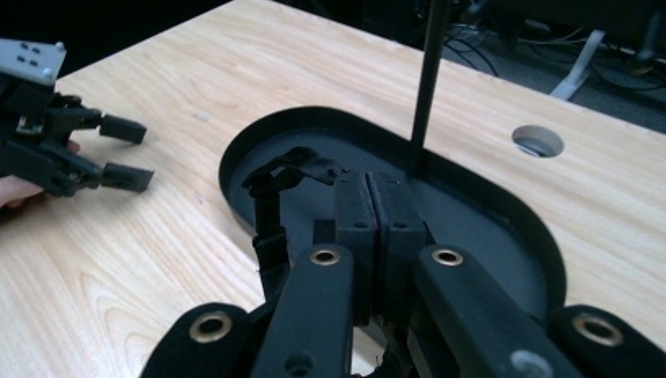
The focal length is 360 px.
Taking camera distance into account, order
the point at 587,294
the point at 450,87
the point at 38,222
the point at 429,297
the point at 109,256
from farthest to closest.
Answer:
the point at 450,87
the point at 38,222
the point at 109,256
the point at 587,294
the point at 429,297

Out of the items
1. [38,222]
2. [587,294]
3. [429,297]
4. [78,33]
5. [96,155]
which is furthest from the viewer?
[78,33]

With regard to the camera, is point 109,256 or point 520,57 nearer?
point 109,256

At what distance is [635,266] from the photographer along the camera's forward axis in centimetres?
26.6

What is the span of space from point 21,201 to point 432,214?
1.228 ft

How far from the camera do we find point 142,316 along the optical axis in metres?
0.260

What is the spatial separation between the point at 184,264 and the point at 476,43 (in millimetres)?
1801

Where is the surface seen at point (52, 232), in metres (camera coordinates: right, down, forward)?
(-0.250, 0.039, 0.316)

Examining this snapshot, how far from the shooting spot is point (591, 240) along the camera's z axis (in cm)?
28.3

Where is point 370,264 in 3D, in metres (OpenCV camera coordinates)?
(0.009, 0.018, 0.083)

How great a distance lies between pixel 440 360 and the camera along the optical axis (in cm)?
6.7

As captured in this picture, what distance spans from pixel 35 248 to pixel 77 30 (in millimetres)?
665

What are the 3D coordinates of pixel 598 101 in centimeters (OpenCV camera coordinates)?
(105.8, -34.7, 138.8)

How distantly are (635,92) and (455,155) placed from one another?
1.582 metres

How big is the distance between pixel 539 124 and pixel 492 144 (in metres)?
0.065

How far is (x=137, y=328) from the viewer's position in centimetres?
25.5

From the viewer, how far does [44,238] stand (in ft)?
1.023

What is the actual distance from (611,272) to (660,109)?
1.553 metres

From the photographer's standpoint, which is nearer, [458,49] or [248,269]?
[248,269]

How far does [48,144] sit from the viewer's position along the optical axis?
28.7 centimetres

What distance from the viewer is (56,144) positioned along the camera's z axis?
291 mm

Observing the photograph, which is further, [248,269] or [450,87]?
[450,87]

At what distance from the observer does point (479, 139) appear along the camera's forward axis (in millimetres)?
365
